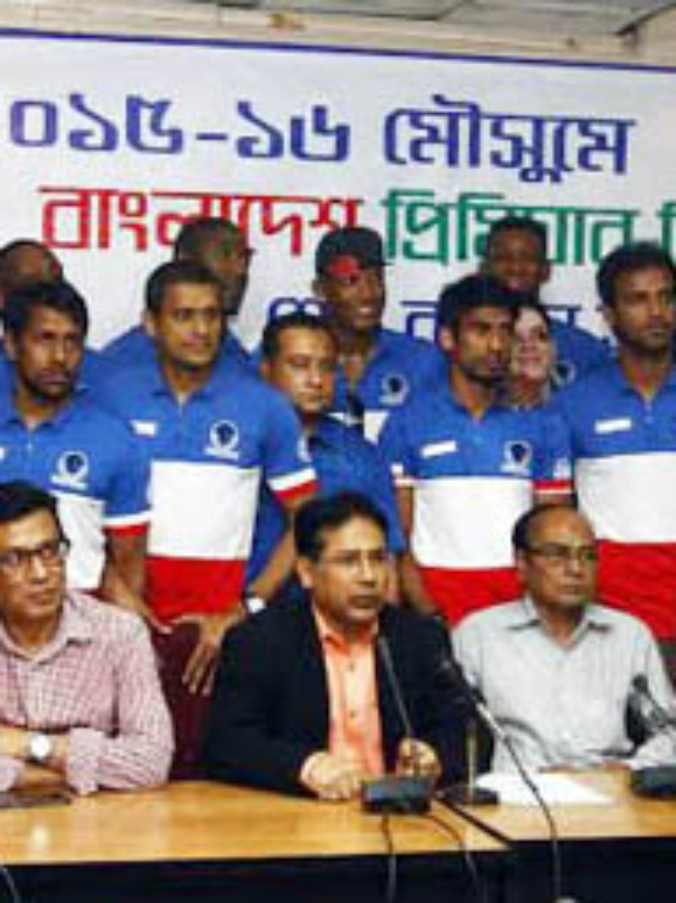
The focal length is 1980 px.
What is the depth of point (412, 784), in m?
3.31
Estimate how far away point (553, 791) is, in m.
3.57
